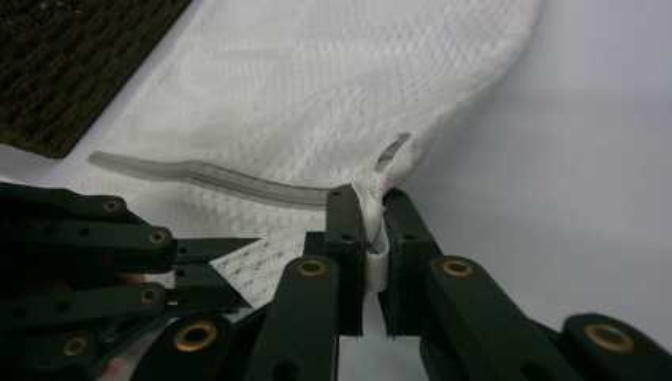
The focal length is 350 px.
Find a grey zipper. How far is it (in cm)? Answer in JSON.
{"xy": [198, 173], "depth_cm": 18.6}
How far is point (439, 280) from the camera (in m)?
0.06
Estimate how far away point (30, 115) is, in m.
0.26
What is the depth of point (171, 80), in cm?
27.8
